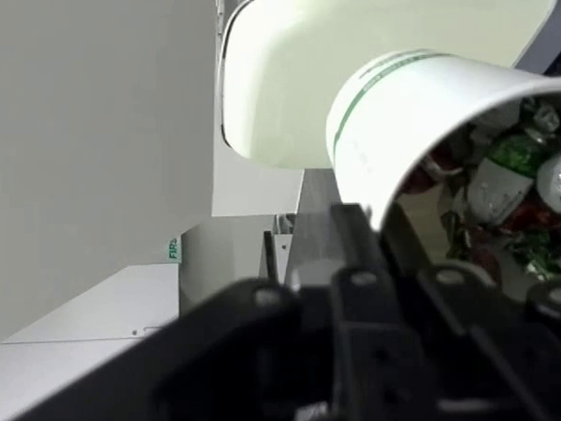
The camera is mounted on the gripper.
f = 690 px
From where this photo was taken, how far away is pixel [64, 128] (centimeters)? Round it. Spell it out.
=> Eighty-eight centimetres.
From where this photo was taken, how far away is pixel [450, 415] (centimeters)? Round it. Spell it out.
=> Nine centimetres.
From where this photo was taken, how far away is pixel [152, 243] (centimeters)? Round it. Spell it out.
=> One hundred thirty centimetres.
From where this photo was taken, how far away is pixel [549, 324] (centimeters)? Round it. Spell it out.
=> Twelve centimetres.
